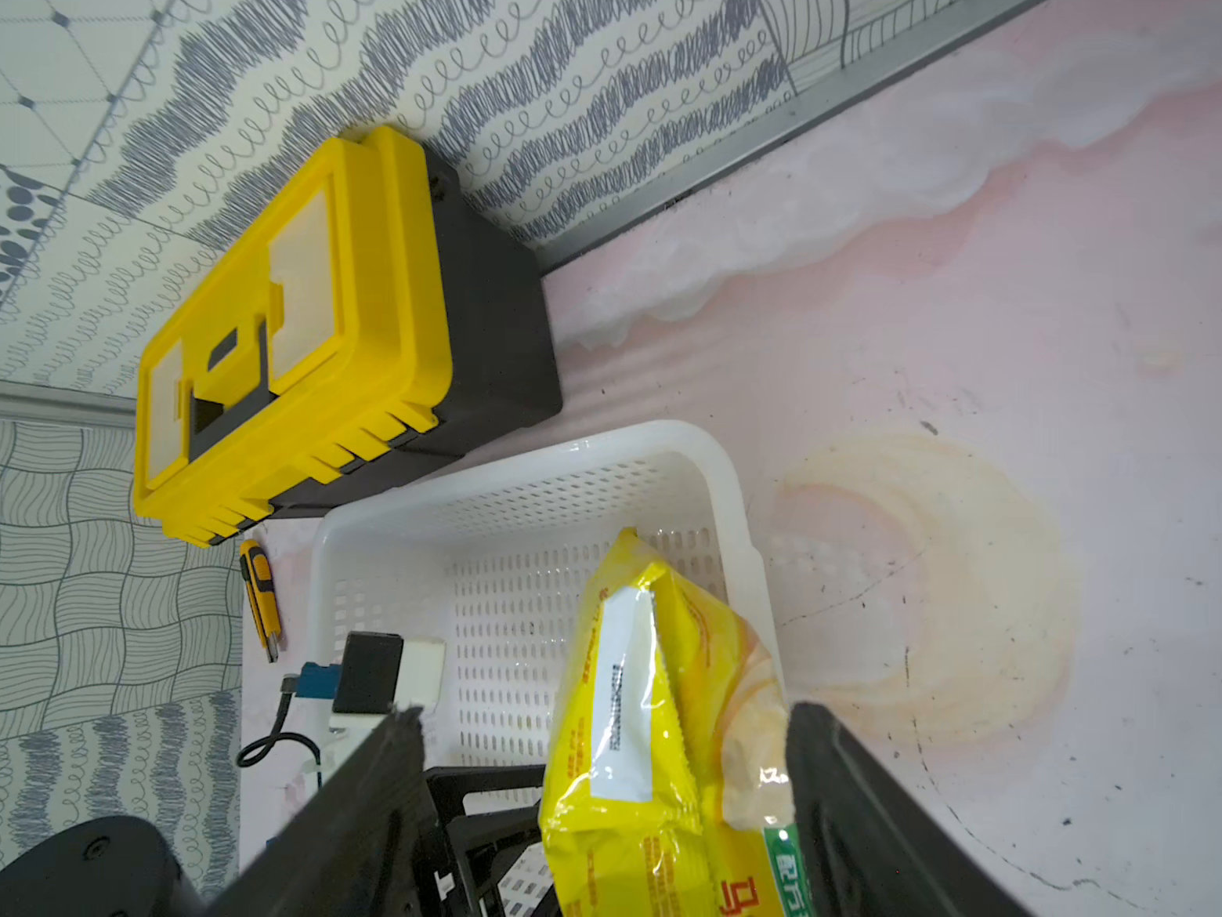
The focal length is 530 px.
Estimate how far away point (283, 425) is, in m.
0.321
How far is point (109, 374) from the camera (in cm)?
59.9
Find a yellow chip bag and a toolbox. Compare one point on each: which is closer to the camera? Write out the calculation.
Yellow chip bag: pixel (667, 810), depth ≈ 15.5 cm
Toolbox: pixel (353, 353), depth ≈ 27.6 cm
Comparison: 15.5 < 27.6
Answer: yellow chip bag
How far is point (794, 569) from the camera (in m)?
0.309
